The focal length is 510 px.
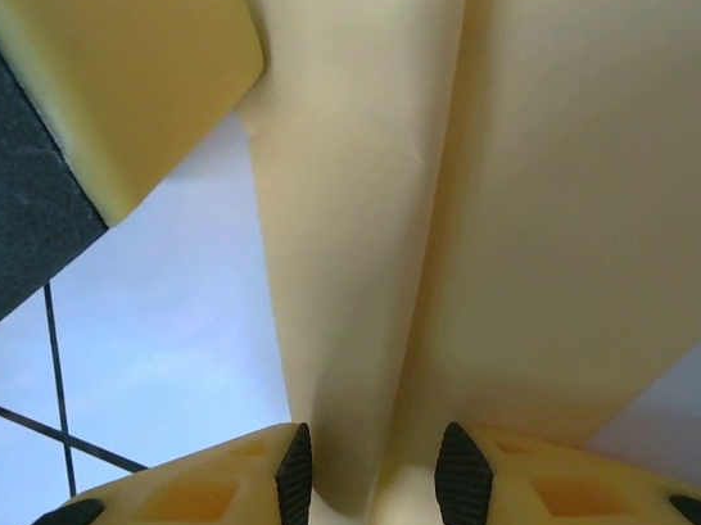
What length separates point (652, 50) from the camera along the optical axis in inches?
2.52

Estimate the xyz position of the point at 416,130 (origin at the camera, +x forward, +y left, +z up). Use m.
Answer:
(0.079, -0.010, 0.021)

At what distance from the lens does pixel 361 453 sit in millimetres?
100

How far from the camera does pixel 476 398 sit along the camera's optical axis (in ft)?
0.278

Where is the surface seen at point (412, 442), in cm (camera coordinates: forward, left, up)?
(9.4, -1.2, -3.3)

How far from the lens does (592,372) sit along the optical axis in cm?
7.4

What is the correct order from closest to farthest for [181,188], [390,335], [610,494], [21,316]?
1. [610,494]
2. [390,335]
3. [181,188]
4. [21,316]

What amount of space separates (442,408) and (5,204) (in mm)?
73

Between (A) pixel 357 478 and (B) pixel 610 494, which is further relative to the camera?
(A) pixel 357 478

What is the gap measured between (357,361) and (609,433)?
0.143 feet

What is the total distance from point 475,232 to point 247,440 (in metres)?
0.050

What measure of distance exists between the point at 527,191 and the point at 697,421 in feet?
0.133

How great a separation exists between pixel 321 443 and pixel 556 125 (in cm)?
7.4

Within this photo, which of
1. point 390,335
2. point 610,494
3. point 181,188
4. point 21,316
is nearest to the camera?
point 610,494

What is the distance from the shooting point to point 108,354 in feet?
0.474

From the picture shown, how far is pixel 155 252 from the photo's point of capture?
0.415ft

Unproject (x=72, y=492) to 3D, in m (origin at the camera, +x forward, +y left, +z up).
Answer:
(0.168, 0.090, -0.075)

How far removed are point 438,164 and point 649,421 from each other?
0.050m

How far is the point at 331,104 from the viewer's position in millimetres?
87

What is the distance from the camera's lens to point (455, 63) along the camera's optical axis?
0.244 feet

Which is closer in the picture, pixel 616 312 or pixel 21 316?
pixel 616 312

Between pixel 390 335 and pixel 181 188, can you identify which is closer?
pixel 390 335

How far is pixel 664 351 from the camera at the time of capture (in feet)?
0.228
